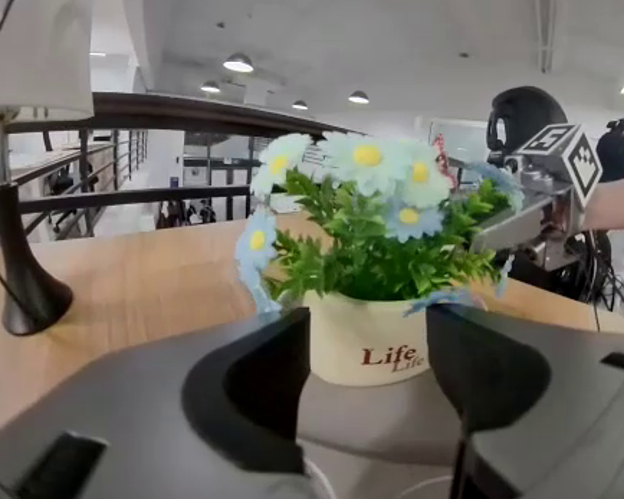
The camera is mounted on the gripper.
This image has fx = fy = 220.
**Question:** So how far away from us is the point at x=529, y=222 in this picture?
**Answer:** 11.9cm

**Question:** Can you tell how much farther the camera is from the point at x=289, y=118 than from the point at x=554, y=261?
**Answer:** 45.0cm

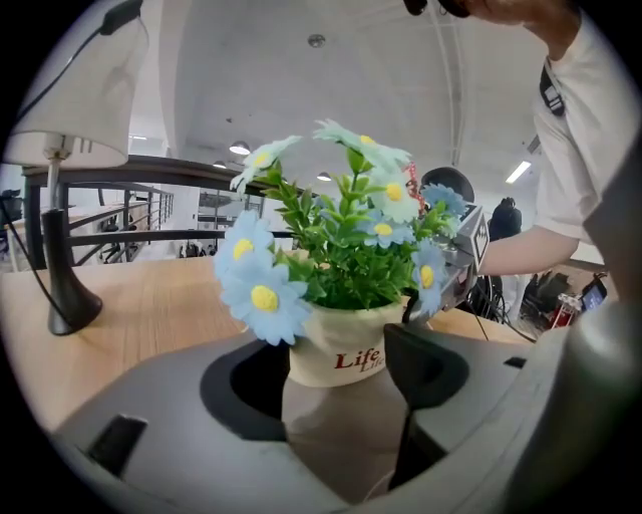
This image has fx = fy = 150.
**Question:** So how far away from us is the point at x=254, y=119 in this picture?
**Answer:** 294.5cm

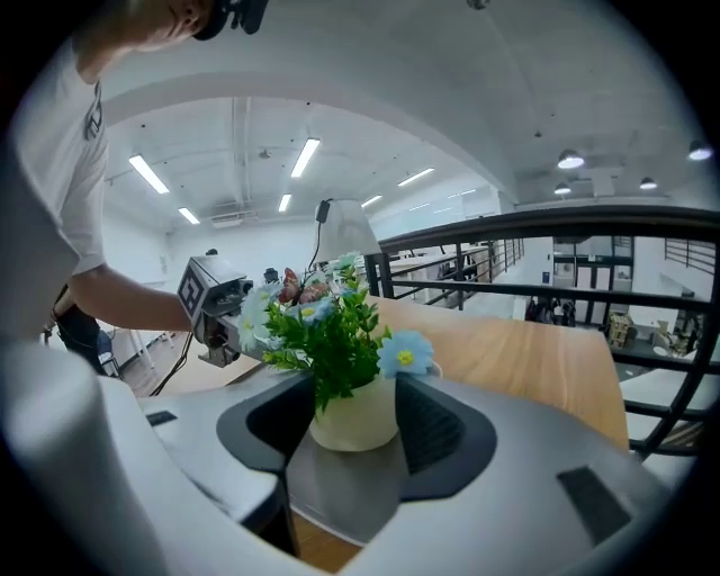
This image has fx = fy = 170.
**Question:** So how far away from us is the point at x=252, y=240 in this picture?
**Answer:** 508.6cm

